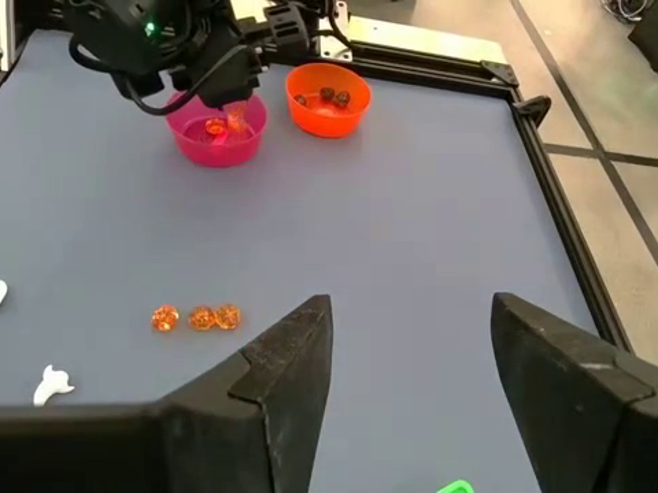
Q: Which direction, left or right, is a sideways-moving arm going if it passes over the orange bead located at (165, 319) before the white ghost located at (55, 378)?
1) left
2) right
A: 1
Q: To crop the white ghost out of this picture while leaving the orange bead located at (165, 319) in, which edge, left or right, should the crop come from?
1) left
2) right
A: 1
